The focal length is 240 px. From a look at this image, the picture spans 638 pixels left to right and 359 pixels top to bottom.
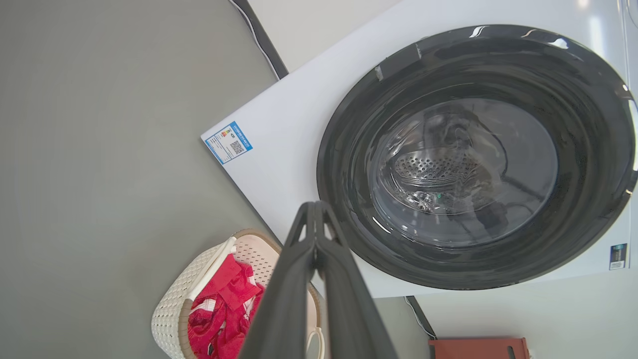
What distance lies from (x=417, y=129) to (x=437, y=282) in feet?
1.08

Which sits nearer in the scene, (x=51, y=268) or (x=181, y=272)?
(x=51, y=268)

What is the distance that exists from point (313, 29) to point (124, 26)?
0.42m

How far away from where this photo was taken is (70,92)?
13.39 inches

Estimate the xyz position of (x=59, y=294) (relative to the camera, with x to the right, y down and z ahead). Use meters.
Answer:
(-0.325, 0.132, 0.283)

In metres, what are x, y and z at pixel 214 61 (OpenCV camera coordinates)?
(-0.273, -0.336, 0.627)

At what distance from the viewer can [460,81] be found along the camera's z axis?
12.59 inches

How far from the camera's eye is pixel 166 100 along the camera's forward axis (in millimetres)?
481

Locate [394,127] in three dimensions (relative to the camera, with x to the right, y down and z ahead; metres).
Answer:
(0.125, -0.102, 0.398)

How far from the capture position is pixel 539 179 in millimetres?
380

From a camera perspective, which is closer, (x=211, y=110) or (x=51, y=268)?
(x=51, y=268)

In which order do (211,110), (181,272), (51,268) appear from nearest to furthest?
(51,268) < (181,272) < (211,110)

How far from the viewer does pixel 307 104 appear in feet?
1.36

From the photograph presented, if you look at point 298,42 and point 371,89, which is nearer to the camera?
point 371,89

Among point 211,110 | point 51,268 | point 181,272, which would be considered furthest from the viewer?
point 211,110

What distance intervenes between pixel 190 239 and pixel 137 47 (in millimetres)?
386

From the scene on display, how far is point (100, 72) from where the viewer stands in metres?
0.38

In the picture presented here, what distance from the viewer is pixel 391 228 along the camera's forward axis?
52.6cm

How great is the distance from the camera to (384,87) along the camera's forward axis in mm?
329

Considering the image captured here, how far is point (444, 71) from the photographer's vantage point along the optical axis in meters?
0.31

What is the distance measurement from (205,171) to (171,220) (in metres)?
0.13

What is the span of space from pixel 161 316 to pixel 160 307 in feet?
0.08

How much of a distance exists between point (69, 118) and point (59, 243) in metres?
0.18
